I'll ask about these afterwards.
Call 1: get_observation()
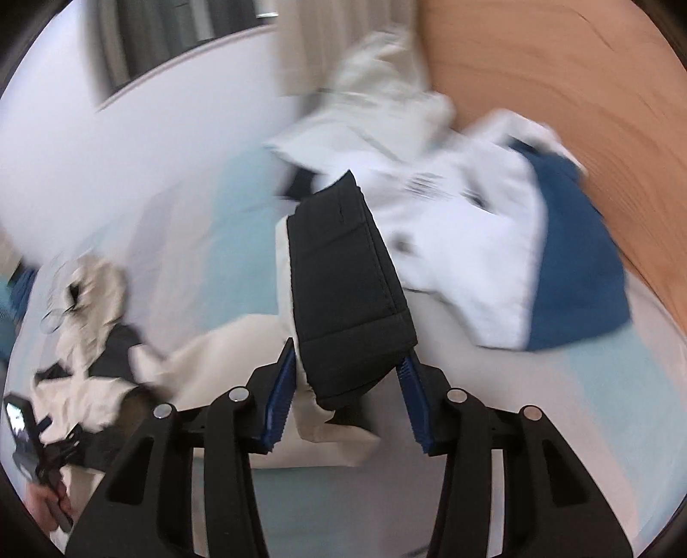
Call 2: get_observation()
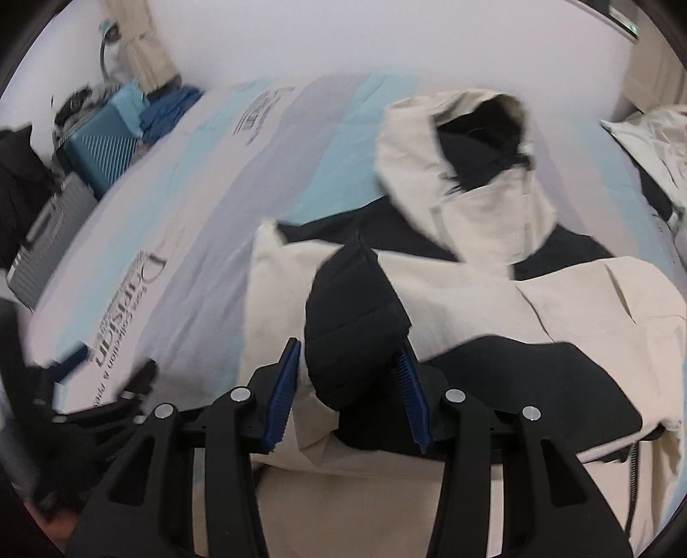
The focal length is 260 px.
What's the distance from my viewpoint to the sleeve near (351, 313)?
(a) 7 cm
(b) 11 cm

b

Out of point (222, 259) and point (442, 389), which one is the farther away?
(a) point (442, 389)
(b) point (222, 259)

b

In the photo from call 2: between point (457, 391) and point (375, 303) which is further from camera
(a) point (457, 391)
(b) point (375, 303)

b

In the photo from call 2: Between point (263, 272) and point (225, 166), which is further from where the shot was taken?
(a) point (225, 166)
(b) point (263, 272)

a

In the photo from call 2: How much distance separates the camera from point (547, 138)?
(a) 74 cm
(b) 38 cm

b

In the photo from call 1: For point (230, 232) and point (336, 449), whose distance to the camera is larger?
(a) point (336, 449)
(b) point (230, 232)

b

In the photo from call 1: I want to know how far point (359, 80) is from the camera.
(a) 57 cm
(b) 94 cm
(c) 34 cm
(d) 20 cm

a

